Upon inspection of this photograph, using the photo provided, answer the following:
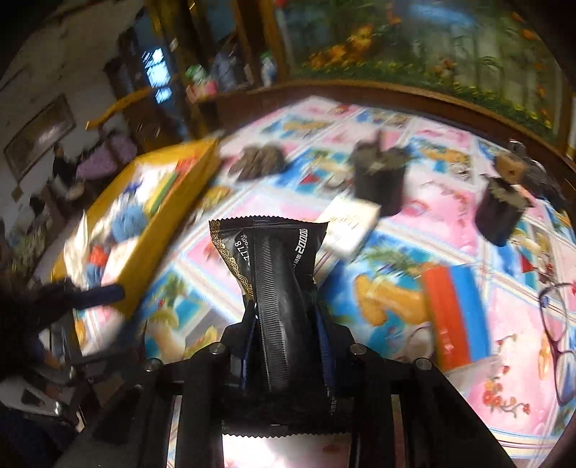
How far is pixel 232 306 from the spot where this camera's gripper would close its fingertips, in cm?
7.2

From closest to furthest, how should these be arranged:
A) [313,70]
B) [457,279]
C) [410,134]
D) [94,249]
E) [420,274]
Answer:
[457,279], [420,274], [94,249], [410,134], [313,70]

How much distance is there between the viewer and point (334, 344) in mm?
83

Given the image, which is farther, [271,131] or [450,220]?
[271,131]

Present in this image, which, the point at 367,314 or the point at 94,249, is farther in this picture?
the point at 94,249

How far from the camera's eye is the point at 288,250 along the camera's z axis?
0.416ft

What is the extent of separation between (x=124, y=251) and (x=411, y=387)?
29.4 cm

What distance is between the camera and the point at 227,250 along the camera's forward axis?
0.428 feet

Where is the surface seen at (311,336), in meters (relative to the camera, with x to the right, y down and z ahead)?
(0.012, 0.040, 0.095)

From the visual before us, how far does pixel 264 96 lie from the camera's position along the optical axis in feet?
4.19

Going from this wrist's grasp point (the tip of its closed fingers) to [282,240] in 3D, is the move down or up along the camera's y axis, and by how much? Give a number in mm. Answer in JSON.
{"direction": "up", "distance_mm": 41}

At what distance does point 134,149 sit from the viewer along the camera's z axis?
107.82 inches

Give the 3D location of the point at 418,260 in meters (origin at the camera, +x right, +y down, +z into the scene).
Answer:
(0.123, 0.010, 0.175)

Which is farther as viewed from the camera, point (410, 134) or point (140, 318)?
point (410, 134)

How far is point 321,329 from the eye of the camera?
9.4 cm

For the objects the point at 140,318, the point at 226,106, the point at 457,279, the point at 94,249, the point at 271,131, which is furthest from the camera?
the point at 226,106

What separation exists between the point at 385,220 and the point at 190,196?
0.25m

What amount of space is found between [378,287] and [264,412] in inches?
5.31

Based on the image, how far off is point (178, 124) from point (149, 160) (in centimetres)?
362.2

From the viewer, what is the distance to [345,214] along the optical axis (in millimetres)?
201

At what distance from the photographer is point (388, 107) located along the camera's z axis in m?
0.49

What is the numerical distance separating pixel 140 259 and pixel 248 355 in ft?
0.62

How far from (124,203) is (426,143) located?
1.824 ft

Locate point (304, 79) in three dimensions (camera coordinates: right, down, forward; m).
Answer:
(0.134, -1.117, 1.139)

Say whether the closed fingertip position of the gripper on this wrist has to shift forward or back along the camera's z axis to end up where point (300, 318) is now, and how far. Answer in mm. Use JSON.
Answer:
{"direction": "back", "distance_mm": 31}

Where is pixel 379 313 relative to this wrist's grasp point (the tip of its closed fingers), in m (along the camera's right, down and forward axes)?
(0.072, 0.013, 0.025)

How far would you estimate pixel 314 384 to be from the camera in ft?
0.26
